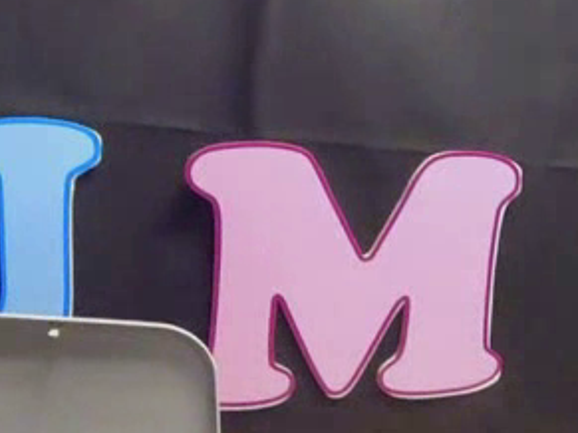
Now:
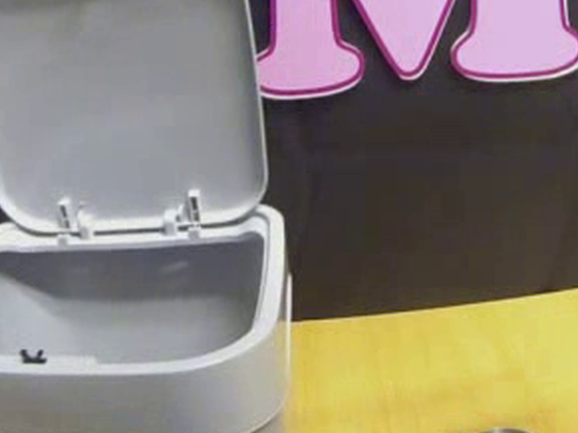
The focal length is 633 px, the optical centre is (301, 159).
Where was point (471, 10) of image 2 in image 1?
[401, 337]
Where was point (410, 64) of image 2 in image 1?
[338, 385]
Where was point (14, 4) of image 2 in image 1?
out of view
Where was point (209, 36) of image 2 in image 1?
[173, 412]
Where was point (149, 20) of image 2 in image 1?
[117, 390]
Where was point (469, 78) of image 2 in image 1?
[391, 395]
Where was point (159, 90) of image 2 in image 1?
out of view
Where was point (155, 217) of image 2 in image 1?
out of view
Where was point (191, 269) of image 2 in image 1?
out of view
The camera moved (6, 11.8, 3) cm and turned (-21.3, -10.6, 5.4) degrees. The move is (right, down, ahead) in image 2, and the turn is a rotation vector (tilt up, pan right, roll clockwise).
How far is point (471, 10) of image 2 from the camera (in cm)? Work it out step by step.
Same point in image 1: (401, 337)
Lens distortion: too large to triangulate
Depth ≈ 61.4 cm
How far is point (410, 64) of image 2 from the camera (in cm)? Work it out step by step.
Same point in image 1: (338, 385)
Lens distortion: too large to triangulate
Depth ≈ 63.4 cm
